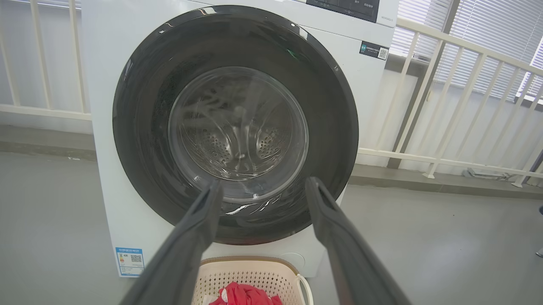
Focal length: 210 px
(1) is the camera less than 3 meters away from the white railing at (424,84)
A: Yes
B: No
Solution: A
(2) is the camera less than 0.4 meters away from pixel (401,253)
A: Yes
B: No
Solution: B
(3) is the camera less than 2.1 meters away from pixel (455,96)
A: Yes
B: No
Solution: A
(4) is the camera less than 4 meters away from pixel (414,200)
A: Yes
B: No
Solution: A
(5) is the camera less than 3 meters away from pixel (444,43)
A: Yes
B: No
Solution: A
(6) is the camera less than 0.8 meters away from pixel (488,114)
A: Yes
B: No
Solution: B
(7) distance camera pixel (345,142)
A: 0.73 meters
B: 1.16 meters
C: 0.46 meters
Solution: C
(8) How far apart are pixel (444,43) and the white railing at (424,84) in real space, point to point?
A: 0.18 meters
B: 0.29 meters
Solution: B
